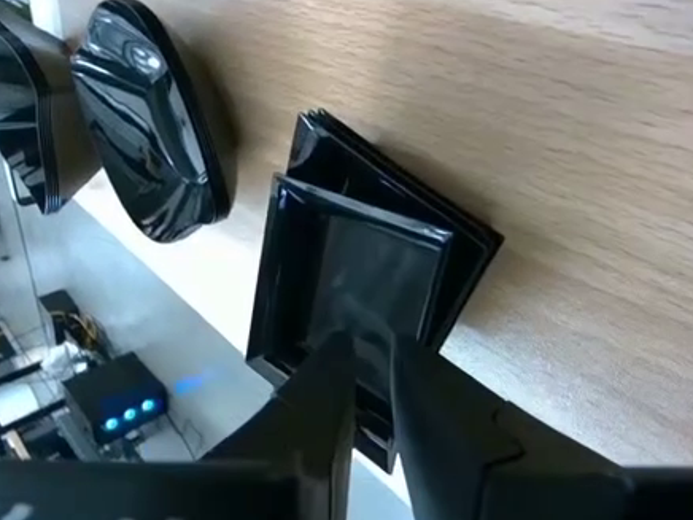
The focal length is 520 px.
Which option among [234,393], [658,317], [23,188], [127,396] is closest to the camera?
[658,317]

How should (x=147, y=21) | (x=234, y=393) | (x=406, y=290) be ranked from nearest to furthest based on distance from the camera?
1. (x=406, y=290)
2. (x=147, y=21)
3. (x=234, y=393)

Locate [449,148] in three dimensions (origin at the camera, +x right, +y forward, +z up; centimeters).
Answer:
(2.6, 13.4, 2.9)

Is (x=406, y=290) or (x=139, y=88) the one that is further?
(x=139, y=88)

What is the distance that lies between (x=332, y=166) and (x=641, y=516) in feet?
0.373

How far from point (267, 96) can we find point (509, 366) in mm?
118

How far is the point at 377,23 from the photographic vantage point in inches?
5.44

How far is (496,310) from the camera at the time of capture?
14.0 centimetres

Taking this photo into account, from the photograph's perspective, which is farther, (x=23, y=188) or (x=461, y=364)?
(x=23, y=188)

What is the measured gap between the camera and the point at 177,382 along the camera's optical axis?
9.596 feet

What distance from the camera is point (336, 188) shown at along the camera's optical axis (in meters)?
0.141

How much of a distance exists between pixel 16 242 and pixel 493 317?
4.916 m

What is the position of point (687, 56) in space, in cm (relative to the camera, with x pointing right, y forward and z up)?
(6.1, 9.4, 3.6)

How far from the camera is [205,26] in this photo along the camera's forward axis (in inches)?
7.53

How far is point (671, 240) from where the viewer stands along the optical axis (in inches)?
4.11

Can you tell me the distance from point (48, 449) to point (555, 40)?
402.1cm

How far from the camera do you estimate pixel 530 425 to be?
6.8cm

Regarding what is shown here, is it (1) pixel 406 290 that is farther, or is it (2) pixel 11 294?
(2) pixel 11 294

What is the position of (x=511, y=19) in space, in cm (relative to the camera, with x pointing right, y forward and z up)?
(3.6, 11.4, 5.2)

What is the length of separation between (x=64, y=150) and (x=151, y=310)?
2.763 m

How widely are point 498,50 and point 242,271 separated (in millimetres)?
147

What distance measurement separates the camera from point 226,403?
2.538m

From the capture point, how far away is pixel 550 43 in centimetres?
10.9
